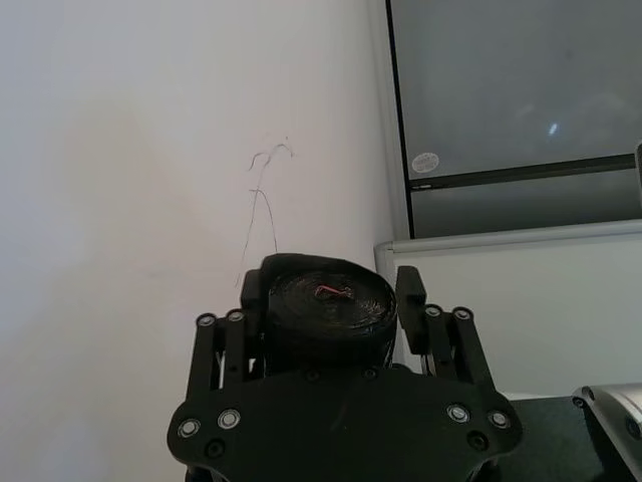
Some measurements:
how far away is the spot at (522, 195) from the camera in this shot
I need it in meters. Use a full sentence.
The spot at (522, 195) appears at a camera distance of 1.263 meters.
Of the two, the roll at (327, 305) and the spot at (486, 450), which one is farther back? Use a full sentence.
Given the roll at (327, 305) and the spot at (486, 450), the farther one from the lens is the roll at (327, 305).
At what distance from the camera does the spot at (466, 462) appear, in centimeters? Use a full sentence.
The spot at (466, 462) appears at a camera distance of 9.1 centimeters.
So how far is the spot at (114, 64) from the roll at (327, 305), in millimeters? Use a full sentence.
The spot at (114, 64) and the roll at (327, 305) are 167 millimeters apart.
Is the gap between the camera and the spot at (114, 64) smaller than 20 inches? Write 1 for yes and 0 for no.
1
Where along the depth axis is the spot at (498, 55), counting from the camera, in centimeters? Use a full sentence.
From the viewpoint of this photo, the spot at (498, 55) is 114.1 centimeters away.
